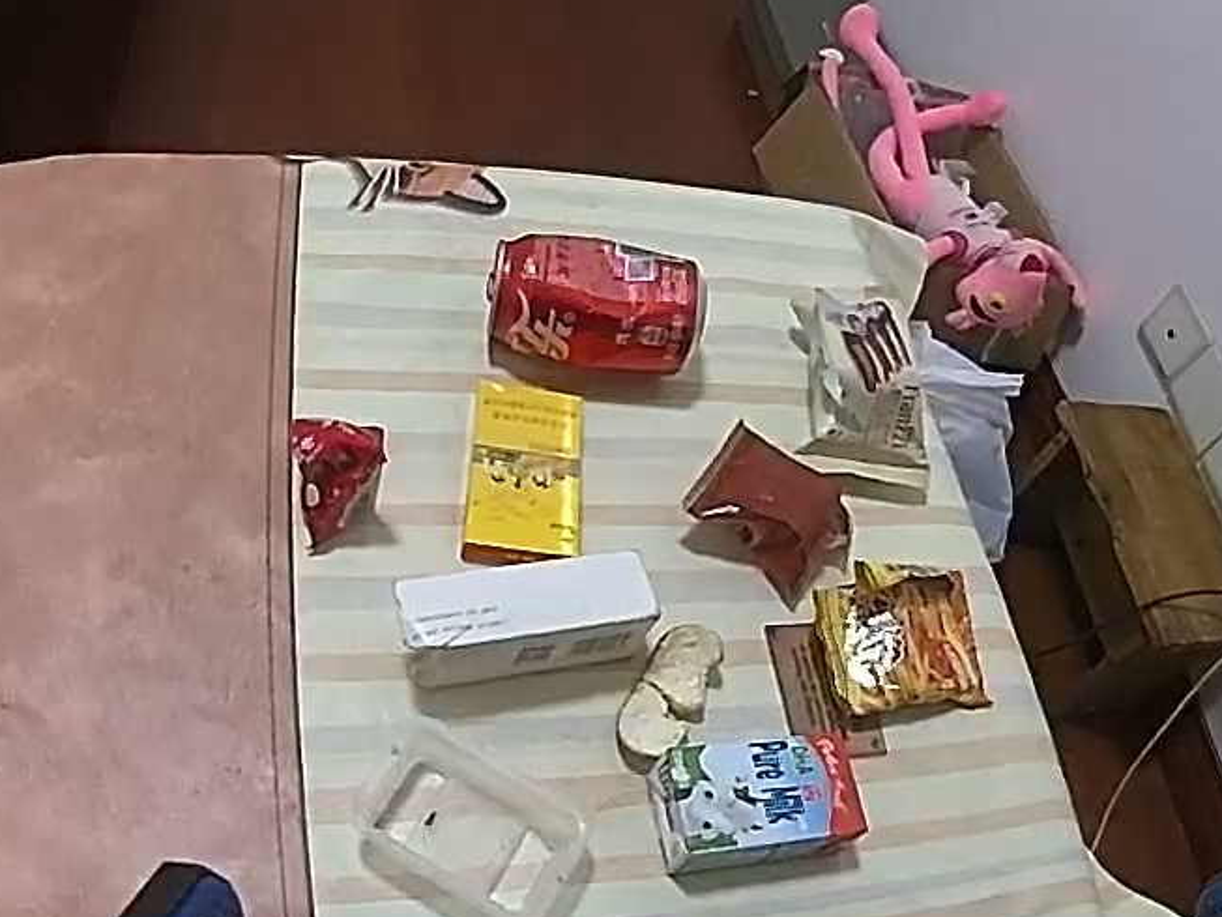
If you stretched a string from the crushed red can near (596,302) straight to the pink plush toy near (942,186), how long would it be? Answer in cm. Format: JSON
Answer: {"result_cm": 81.1}
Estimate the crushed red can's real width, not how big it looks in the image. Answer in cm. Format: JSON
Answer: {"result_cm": 7.5}
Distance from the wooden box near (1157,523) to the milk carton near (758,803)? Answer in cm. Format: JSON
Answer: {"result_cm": 73.6}
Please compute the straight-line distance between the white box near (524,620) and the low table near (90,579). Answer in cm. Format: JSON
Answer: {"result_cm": 20.3}
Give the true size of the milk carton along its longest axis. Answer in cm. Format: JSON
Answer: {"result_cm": 9.3}
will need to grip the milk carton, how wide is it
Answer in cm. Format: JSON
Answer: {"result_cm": 5.7}
